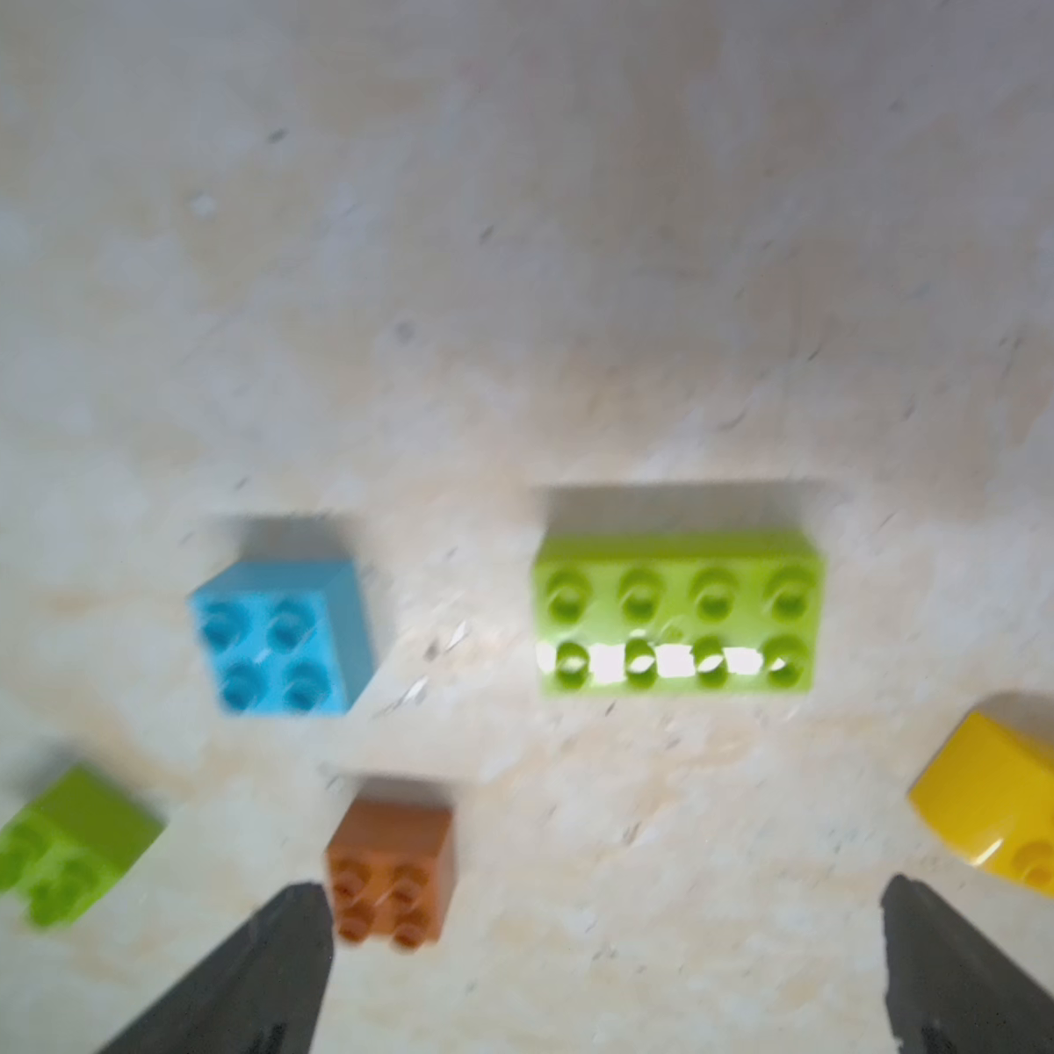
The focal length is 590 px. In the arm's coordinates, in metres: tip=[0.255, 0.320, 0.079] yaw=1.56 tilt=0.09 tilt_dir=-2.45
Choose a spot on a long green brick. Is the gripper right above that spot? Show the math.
Long green brick: pixel (662, 612)
Going straight down, the gripper lands at: (624, 699)
Offset right in the picture ≈ 0.008 m
Offset up in the picture ≈ 0.022 m
Picture right, in the arm's axes = (cos(yaw), sin(yaw)) = (cos(1.56), sin(1.56)) = (0.011, 1.000)
Picture up, in the arm's axes = (-sin(yaw), cos(yaw)) = (-1.000, 0.011)
Move = offset right × picture right + offset up × picture up = 0.008 × (0.011, 1.000) + 0.022 × (-1.000, 0.011) = (-0.022, 0.008) m
Goal = tip + move = (0.255, 0.320) + (-0.022, 0.008) = (0.233, 0.328) m
Distance to move = √((-0.022)² + 0.008²) = 0.023 m
Lined up (within 0.02 m)? 0.023 ≥ 0.02, so no
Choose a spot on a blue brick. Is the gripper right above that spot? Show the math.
Blue brick: pixel (282, 624)
Going straight down, the gripper lands at: (624, 699)
Offset right in the picture ≈ -0.080 m
Offset up in the picture ≈ 0.015 m
Picture right, in the arm's axes = (cos(yaw), sin(yaw)) = (cos(1.56), sin(1.56)) = (0.011, 1.000)
Picture up, in the arm's axes = (-sin(yaw), cos(yaw)) = (-1.000, 0.011)
Move = offset right × picture right + offset up × picture up = -0.080 × (0.011, 1.000) + 0.015 × (-1.000, 0.011) = (-0.016, -0.080) m
Goal = tip + move = (0.255, 0.320) + (-0.016, -0.080) = (0.239, 0.240) m
Distance to move = √((-0.016)² + (-0.080)²) = 0.082 m
Lined up (within 0.02 m)? 0.082 ≥ 0.02, so no
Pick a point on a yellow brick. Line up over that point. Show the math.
Yellow brick: pixel (1043, 818)
Going straight down, the gripper lands at: (624, 699)
Offset right in the picture ≈ 0.106 m
Offset up in the picture ≈ -0.031 m
Picture right, in the arm's axes = (cos(yaw), sin(yaw)) = (cos(1.56), sin(1.56)) = (0.011, 1.000)
Picture up, in the arm's axes = (-sin(yaw), cos(yaw)) = (-1.000, 0.011)
Move = offset right × picture right + offset up × picture up = 0.106 × (0.011, 1.000) + (-0.031) × (-1.000, 0.011) = (0.032, 0.106) m
Goal = tip + move = (0.255, 0.320) + (0.032, 0.106) = (0.287, 0.426) m
Distance to move = √(0.032² + 0.106²) = 0.111 m
Already lined up (within 0.02 m)? 0.111 ≥ 0.02, so no
